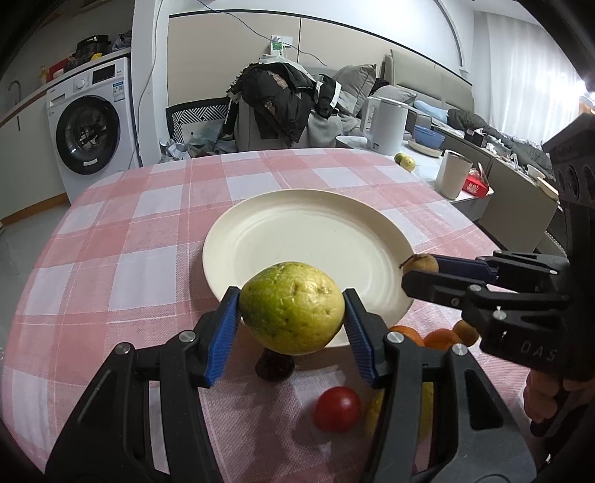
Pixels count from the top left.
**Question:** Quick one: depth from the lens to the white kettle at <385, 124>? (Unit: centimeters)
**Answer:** 78.9 centimeters

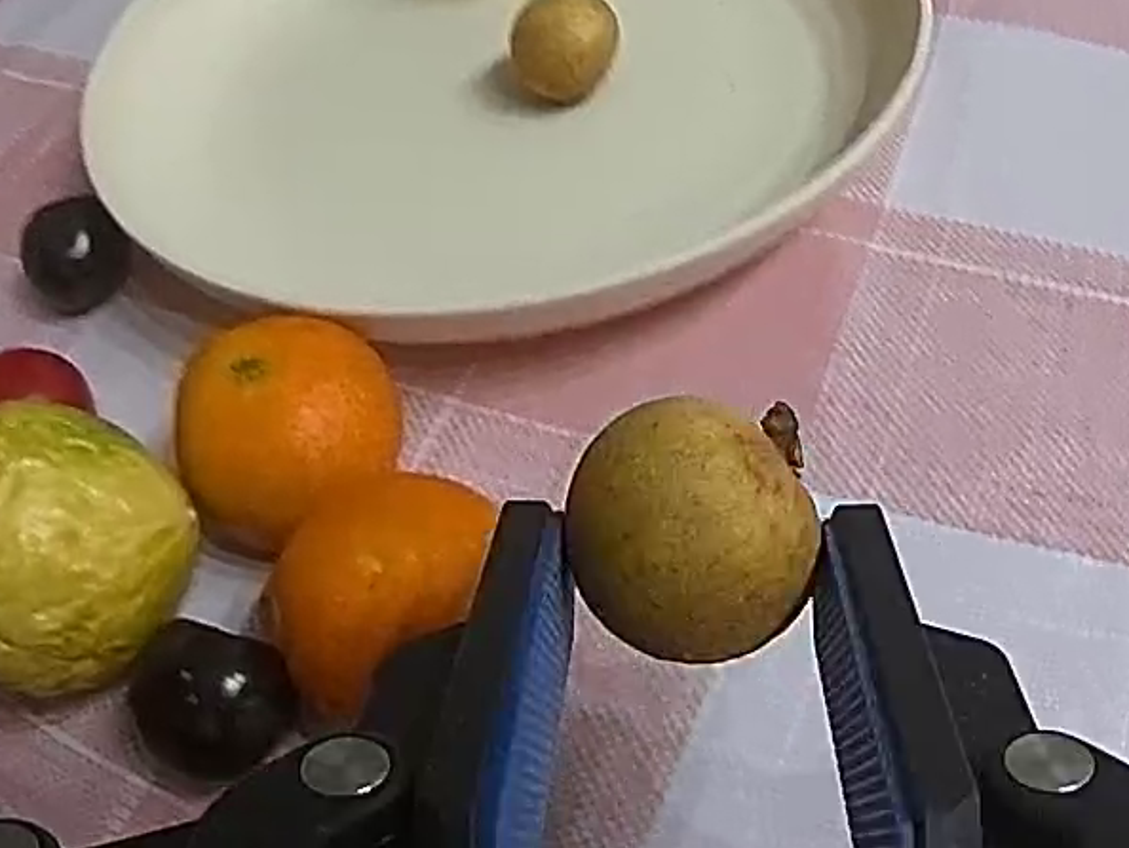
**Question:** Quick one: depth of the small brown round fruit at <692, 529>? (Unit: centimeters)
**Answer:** 10.4 centimeters

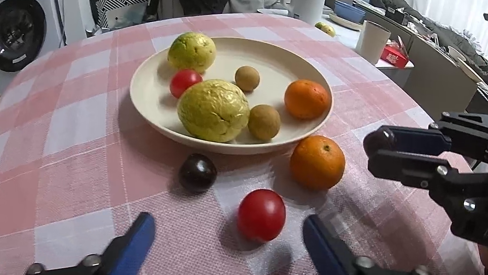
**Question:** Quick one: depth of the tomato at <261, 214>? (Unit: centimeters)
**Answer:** 11.3 centimeters

